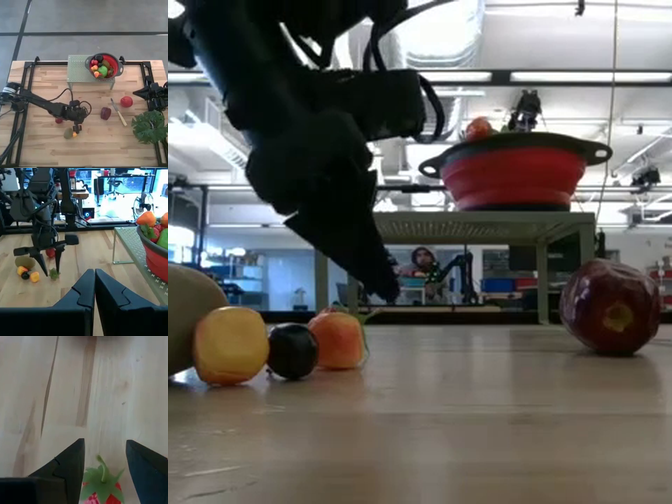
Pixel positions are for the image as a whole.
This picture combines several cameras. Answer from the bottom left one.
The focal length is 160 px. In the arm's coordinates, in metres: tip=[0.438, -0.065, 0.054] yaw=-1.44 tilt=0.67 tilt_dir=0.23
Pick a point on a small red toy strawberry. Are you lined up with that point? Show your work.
Small red toy strawberry: pixel (101, 492)
Spot straight below the gripper: (105, 451)
Offset right in the image ≈ -0.004 m
Offset up in the image ≈ -0.032 m
Image right, in the arm's axes = (cos(yaw), sin(yaw)) = (cos(-1.44), sin(-1.44)) = (0.130, -0.991)
Image up, in the arm's axes = (-sin(yaw), cos(yaw)) = (0.991, 0.130)
Move = offset right · image right + offset up · image up = -0.004 · (0.130, -0.991) + (-0.032) · (0.991, 0.130) = (-0.032, 0.000) m
Goal = tip + move = (0.438, -0.065) + (-0.032, 0.000) = (0.406, -0.065) m
Length of the move = √((-0.032)² + 0.000²) = 0.032 m
Lined up (within 0.02 m)? 0.032 ≥ 0.02, so no
